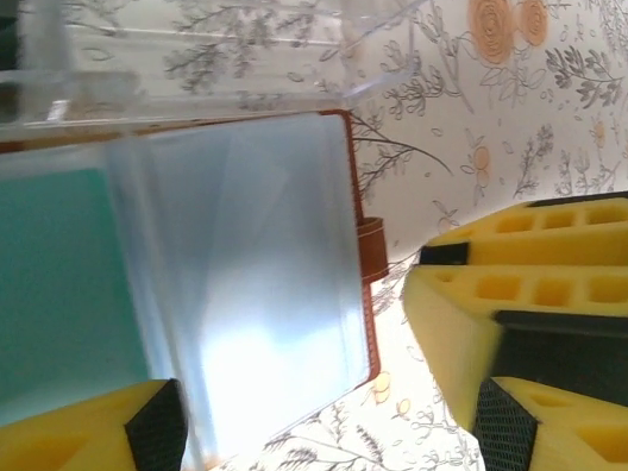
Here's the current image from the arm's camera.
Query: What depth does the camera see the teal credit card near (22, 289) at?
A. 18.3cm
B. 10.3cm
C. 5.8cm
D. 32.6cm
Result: B. 10.3cm
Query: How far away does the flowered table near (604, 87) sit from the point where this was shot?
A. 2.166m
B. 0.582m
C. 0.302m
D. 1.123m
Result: C. 0.302m
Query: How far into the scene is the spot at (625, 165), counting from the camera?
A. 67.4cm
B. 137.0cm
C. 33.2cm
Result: C. 33.2cm
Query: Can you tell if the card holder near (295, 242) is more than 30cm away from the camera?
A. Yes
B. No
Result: B. No
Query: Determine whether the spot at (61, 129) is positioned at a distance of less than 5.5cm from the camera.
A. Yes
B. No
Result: B. No
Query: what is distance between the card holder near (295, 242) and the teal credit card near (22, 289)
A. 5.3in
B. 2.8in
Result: B. 2.8in
